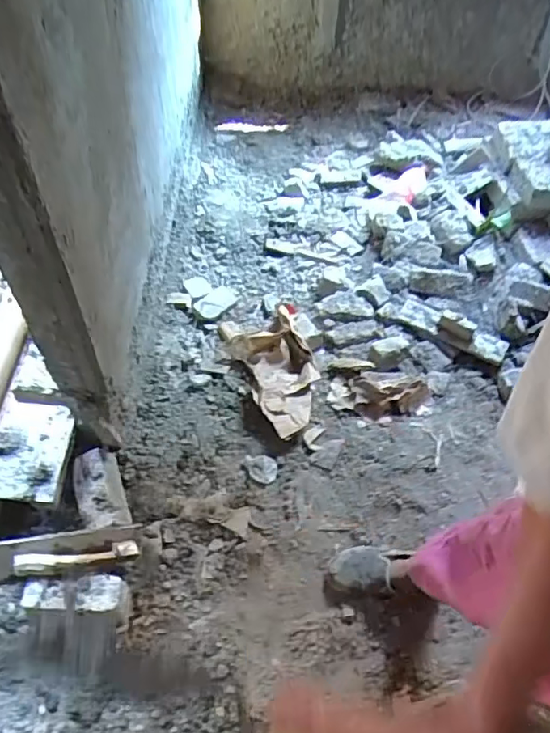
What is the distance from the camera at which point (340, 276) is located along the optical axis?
6.461 ft

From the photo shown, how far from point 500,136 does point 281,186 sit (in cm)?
86.9

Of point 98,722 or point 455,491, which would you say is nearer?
point 98,722

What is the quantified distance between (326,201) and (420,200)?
0.37 meters

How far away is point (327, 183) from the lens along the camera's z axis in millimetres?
2295

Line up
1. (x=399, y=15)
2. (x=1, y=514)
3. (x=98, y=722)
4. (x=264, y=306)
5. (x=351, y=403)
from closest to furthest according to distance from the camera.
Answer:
(x=98, y=722) < (x=1, y=514) < (x=351, y=403) < (x=264, y=306) < (x=399, y=15)

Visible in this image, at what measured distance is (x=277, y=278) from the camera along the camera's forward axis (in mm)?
1995

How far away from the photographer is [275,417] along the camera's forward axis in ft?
5.04

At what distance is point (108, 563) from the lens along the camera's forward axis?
1.22 metres

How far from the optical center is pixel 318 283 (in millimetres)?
1982

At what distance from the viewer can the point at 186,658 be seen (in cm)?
120.2

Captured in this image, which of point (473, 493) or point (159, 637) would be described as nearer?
point (159, 637)

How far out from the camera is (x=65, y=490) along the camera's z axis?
1293 millimetres

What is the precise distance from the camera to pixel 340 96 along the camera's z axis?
2.58 meters

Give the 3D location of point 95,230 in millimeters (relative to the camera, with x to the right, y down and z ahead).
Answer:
(-363, -273, 1132)

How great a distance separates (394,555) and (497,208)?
1343 millimetres

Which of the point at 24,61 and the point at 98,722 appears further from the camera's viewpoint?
the point at 98,722

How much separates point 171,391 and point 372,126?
165.2 cm

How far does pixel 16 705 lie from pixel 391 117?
255.3 centimetres

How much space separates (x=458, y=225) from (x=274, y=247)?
26.75 inches

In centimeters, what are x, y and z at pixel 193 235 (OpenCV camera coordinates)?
(-29.9, -48.3, 206.1)

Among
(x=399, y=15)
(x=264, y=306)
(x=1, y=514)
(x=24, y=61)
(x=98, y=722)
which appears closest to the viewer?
(x=24, y=61)

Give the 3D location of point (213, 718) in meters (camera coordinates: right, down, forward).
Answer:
(-0.125, 0.712, 1.137)
